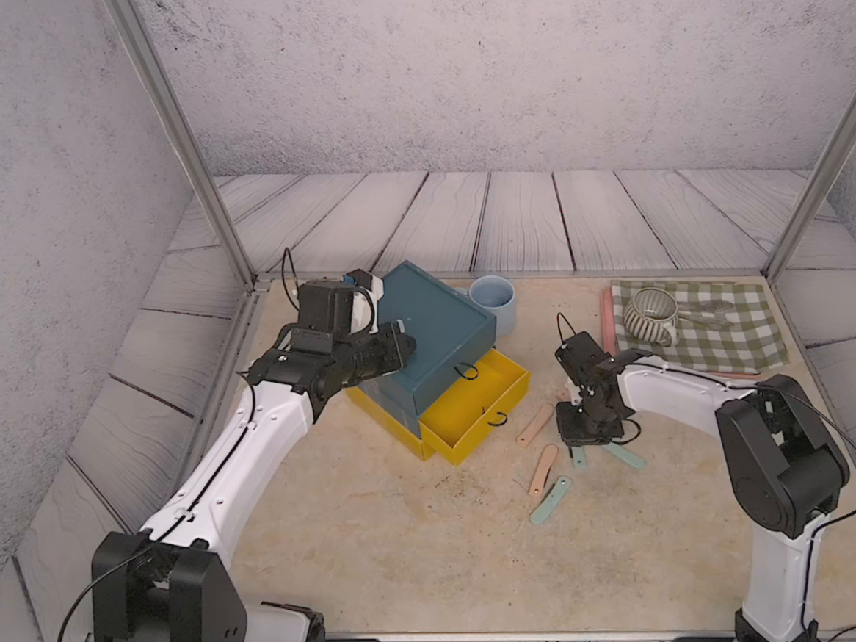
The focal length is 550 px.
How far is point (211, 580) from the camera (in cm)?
40.4
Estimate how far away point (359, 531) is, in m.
0.875
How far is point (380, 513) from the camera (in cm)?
89.7
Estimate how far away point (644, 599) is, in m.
0.807
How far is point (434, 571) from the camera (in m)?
0.837
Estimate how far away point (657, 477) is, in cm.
93.0
